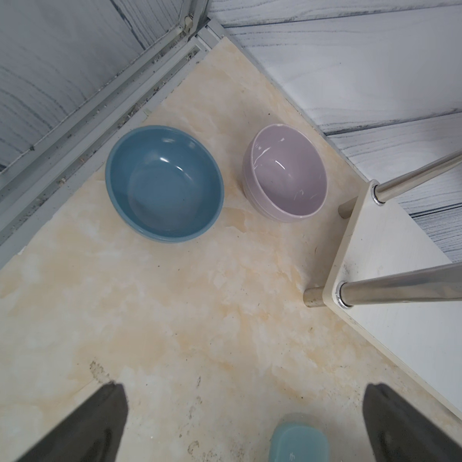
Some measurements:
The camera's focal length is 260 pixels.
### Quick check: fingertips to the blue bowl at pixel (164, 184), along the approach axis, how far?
approximately 22.8 cm

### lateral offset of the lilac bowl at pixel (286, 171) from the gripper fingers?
right: 6.7 cm

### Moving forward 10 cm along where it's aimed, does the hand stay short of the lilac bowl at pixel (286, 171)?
yes

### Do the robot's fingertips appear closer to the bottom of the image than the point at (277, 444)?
no

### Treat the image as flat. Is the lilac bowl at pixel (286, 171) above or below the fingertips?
above

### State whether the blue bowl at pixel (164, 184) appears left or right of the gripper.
left

